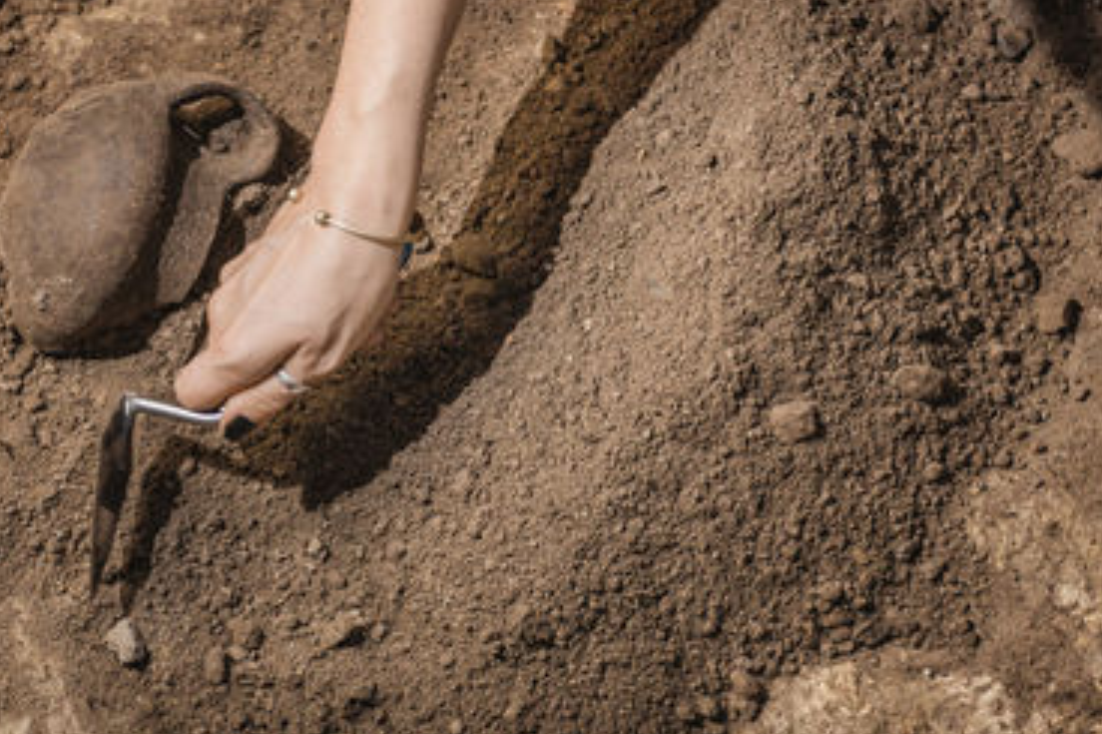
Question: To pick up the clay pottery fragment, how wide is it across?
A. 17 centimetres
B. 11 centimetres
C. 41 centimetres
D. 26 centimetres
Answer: B

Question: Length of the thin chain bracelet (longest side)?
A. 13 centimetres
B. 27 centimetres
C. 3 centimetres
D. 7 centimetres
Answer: D

